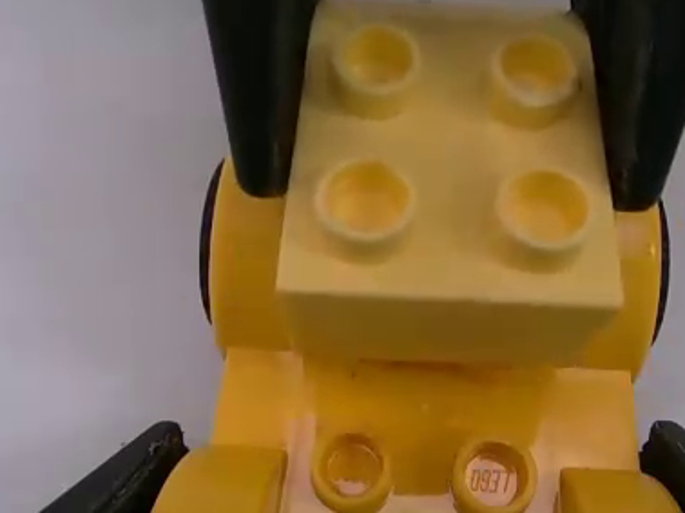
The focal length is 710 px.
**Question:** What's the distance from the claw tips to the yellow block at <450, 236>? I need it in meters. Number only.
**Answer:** 0.041

